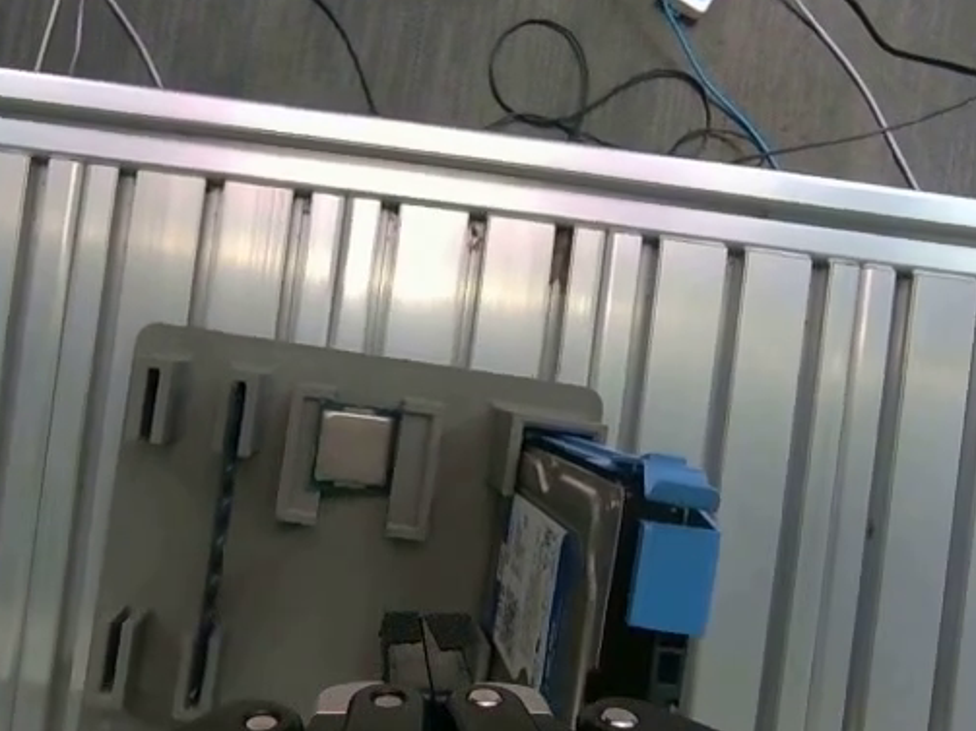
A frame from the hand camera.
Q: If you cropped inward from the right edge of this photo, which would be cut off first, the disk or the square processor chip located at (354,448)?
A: the disk
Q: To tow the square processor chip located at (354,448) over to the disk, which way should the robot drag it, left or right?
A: right
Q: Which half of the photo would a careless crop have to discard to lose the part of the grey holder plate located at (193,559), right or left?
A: left
